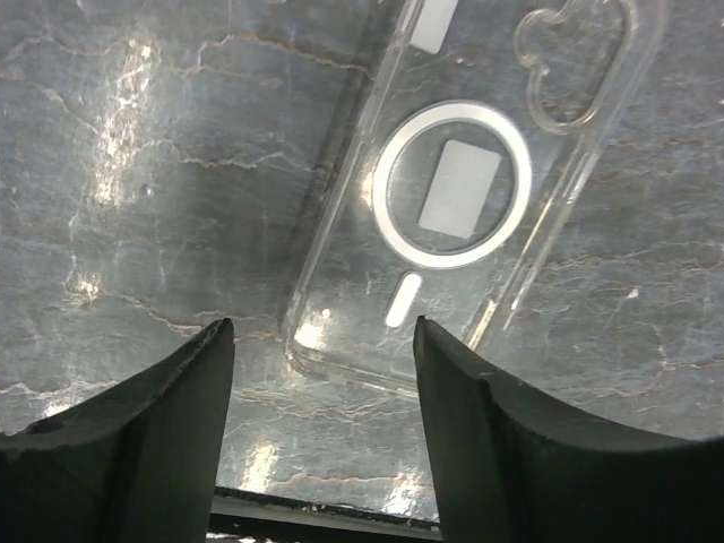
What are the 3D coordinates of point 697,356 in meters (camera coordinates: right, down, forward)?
(0.143, 0.037, 0.217)

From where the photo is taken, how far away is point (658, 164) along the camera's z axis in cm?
18.0

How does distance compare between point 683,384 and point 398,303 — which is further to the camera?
point 683,384

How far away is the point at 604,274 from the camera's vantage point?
0.629 ft

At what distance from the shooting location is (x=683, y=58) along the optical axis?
169 millimetres

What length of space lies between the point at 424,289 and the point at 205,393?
88 mm

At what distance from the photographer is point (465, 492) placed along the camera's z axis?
0.339 ft

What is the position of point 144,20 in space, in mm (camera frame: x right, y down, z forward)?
(-60, -69, 129)

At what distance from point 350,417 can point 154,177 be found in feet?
0.370

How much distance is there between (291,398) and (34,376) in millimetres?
88

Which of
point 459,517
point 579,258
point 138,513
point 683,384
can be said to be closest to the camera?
point 138,513

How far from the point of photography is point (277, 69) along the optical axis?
141mm

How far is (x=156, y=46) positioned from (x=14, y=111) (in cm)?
4.4

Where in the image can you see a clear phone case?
[459, 192]

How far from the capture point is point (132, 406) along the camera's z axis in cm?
8.2

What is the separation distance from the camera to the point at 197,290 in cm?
15.8

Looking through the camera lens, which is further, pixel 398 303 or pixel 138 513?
pixel 398 303

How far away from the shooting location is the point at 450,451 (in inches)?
4.54
